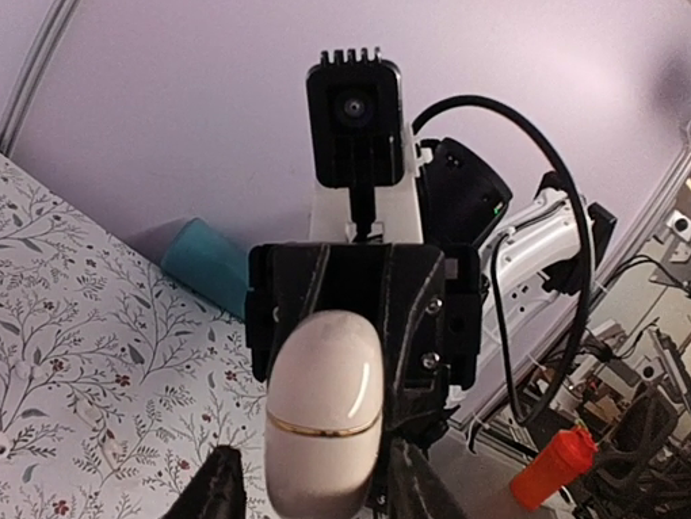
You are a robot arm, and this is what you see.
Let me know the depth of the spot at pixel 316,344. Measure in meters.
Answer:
0.085 meters
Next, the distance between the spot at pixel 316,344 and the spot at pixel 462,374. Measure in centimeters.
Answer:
12.4 centimeters
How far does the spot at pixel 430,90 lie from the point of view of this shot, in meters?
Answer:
0.654 meters
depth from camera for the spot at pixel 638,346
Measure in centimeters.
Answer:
77.6 centimeters
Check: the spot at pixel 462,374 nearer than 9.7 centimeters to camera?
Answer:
no
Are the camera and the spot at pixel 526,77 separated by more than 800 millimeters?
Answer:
no
